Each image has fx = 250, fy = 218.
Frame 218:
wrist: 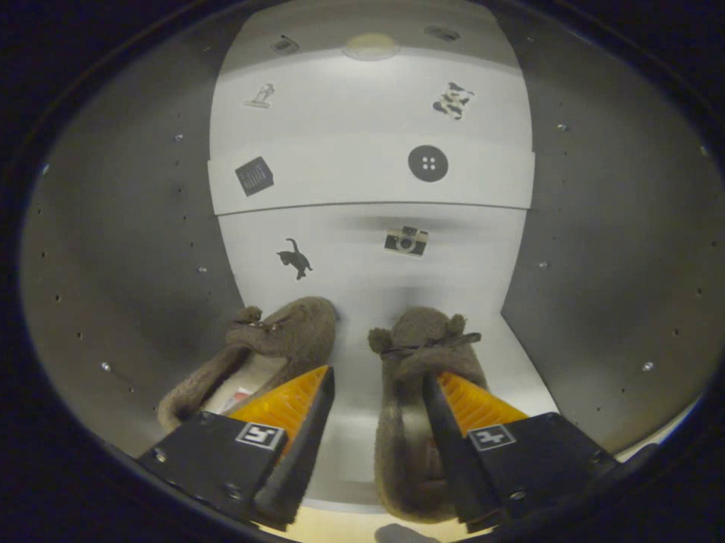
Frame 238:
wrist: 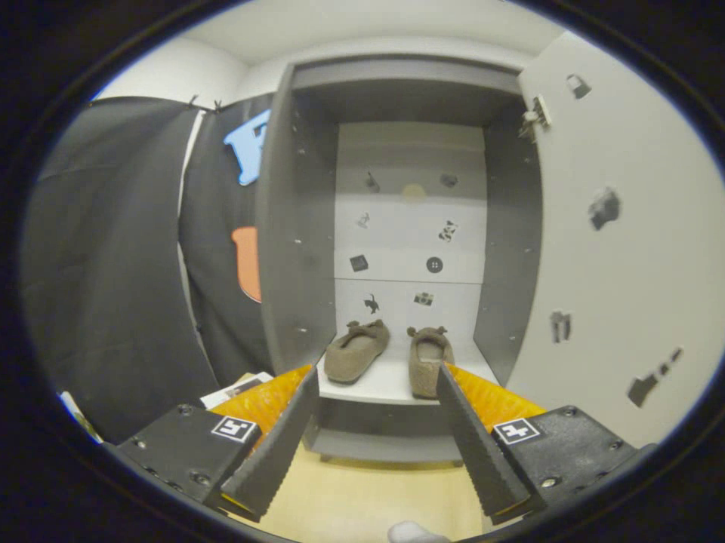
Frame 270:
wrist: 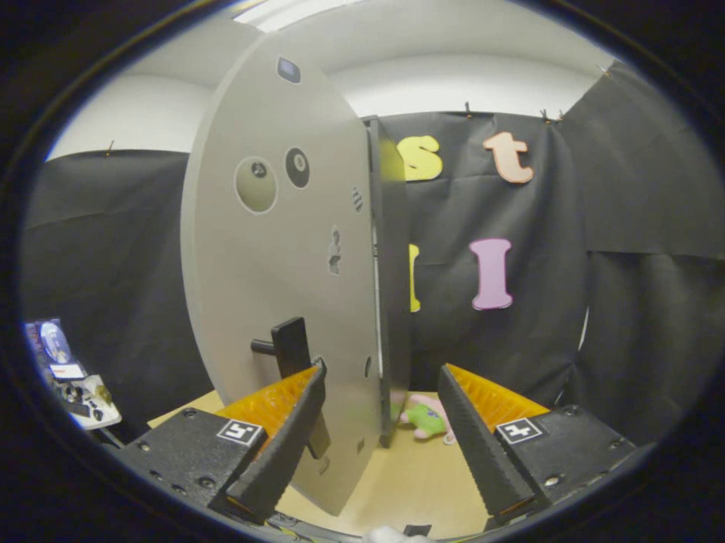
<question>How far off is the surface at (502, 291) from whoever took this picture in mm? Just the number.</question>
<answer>851</answer>
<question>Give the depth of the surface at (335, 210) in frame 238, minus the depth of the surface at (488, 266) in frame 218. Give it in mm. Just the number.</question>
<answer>303</answer>
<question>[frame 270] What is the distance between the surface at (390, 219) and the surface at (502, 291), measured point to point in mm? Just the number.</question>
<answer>641</answer>
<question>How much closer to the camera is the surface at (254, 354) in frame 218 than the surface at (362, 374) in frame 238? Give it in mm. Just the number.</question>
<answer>263</answer>
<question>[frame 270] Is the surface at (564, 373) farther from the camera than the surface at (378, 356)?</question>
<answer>yes</answer>
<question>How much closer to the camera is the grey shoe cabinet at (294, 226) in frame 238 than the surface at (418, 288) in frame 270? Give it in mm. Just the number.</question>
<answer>585</answer>
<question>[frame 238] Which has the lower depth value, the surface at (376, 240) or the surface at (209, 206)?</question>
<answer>surface at (376, 240)</answer>
